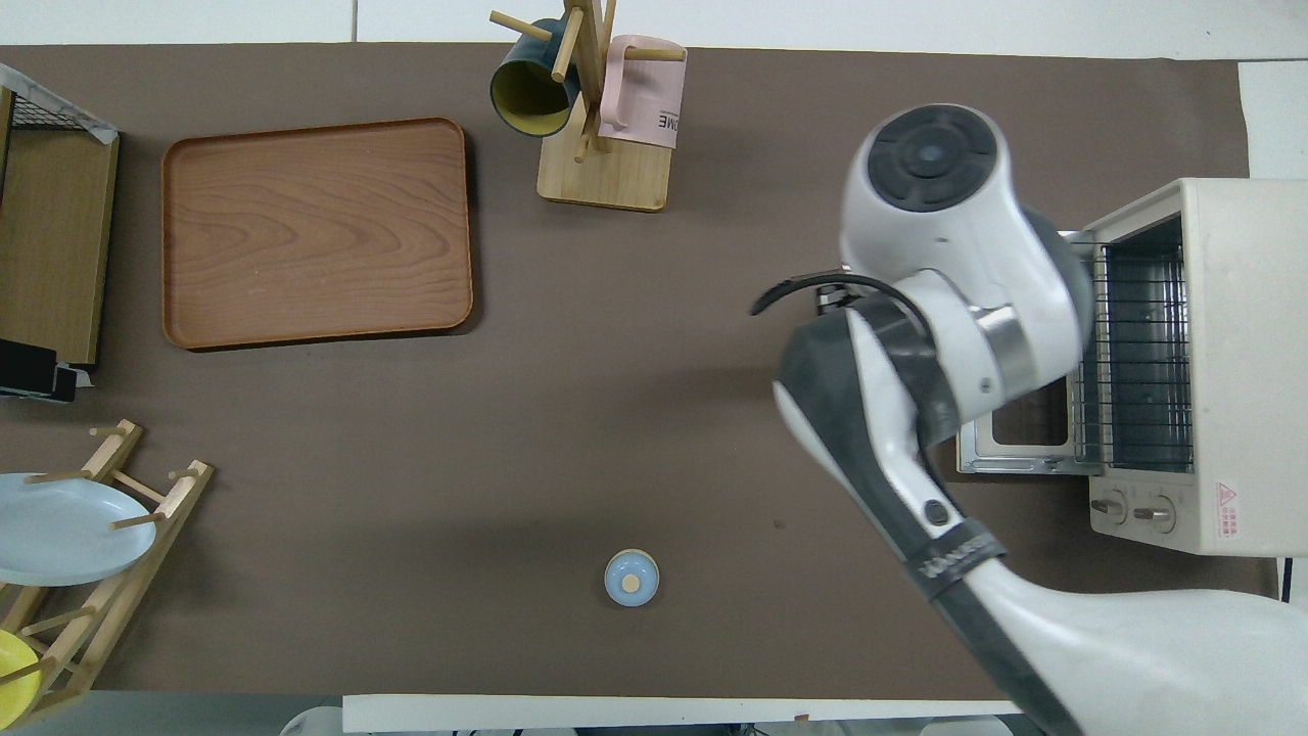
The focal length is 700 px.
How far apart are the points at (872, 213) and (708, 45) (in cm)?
58.6
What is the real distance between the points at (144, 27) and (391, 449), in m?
0.63
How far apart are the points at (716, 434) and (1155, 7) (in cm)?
78.5
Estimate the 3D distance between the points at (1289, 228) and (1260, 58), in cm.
38.7
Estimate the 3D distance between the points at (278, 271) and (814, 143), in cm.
68.0
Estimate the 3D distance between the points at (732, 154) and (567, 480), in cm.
45.3
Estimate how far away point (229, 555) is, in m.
0.82
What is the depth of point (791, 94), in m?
0.88
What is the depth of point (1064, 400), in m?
0.84
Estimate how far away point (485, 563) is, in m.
0.83
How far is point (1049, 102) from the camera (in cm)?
88.4
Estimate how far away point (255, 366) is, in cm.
84.8
